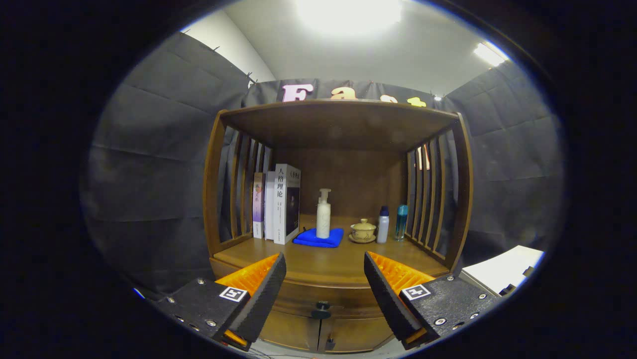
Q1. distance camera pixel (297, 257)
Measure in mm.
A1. Roughly 366mm.

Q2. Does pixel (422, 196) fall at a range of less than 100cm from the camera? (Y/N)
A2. Y.

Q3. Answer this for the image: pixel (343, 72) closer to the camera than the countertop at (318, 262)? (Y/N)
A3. N.

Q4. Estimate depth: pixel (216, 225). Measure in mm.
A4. Close to 312mm.

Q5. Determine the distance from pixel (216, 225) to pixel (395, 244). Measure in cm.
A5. That's roughly 51.6cm.

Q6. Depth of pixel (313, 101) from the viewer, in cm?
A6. Looks like 27.5cm.

